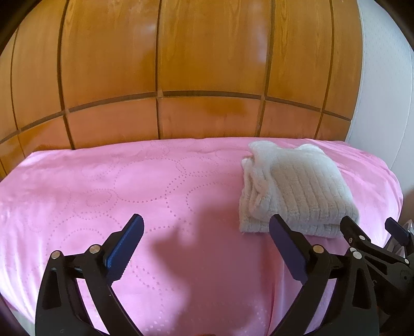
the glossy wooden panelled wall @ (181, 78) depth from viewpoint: 429 millimetres
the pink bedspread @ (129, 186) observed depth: 309 millimetres
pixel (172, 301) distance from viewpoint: 140 millimetres
